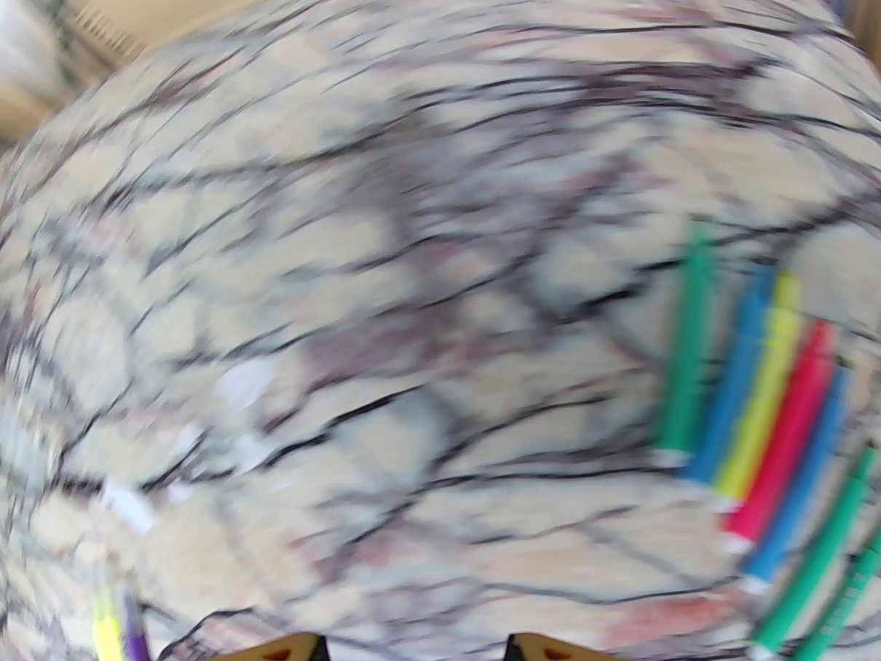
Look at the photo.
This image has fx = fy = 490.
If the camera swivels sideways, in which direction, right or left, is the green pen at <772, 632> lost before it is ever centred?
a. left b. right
a
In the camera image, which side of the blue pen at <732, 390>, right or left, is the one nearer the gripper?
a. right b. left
b
